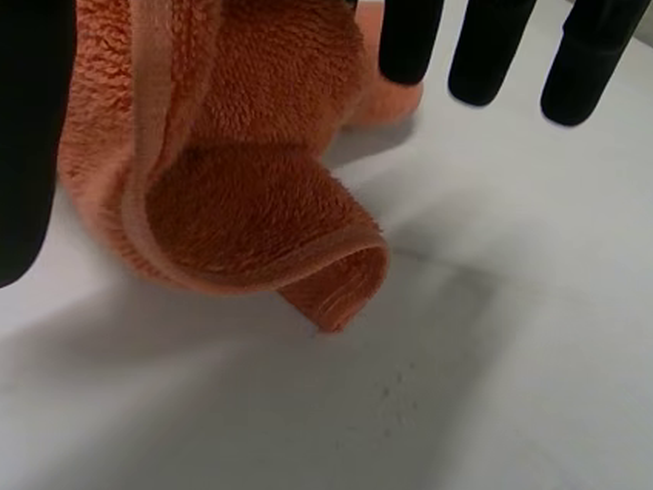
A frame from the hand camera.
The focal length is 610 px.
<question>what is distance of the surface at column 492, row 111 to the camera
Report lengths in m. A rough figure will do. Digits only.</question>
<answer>0.32</answer>
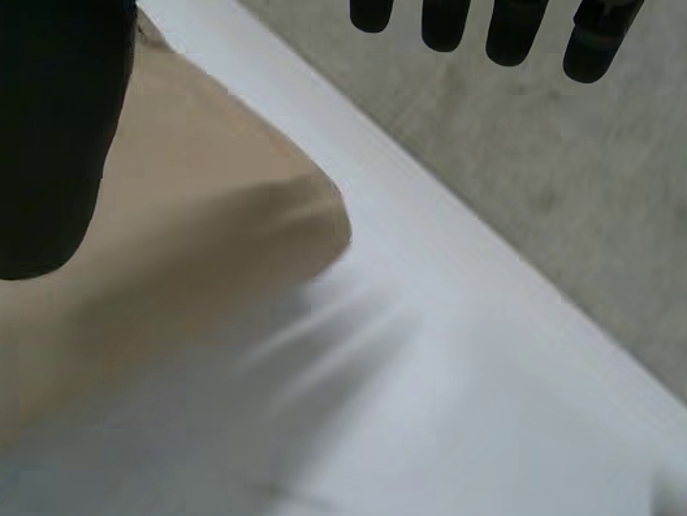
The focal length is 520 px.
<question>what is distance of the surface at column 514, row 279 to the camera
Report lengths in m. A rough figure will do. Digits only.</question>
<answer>0.56</answer>
